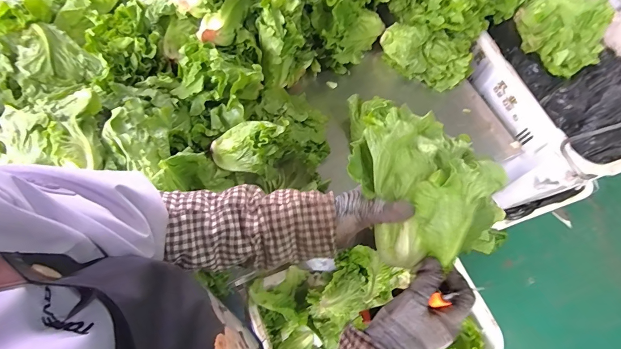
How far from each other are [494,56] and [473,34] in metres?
0.086

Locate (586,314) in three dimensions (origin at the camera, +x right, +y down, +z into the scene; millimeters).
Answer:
(1184, 601, 1423)

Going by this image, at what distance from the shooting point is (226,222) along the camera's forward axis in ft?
1.199

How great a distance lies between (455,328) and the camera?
33.2 centimetres

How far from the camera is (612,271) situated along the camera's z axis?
1.547 metres

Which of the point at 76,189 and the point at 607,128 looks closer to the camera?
the point at 76,189

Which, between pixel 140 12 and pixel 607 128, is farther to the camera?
pixel 607 128

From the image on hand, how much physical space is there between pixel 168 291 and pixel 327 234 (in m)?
0.179

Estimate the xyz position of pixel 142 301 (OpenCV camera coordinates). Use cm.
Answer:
(-10.9, 8.3, 21.5)

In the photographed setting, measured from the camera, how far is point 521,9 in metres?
0.879

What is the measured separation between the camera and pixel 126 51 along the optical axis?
598 millimetres

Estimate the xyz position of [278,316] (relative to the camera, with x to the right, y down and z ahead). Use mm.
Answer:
(-98, 433, 1009)

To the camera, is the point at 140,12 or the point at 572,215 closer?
the point at 140,12

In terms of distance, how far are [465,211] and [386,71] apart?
600mm

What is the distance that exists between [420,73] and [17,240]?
81.6 cm

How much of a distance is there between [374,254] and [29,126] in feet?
2.547

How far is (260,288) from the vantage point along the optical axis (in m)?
1.005

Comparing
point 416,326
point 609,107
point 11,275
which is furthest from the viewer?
point 609,107

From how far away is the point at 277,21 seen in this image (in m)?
0.632

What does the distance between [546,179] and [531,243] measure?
1001mm

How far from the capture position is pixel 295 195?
383 mm

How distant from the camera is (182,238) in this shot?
1.143 feet

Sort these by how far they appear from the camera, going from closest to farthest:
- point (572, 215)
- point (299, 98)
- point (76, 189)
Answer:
point (76, 189), point (299, 98), point (572, 215)
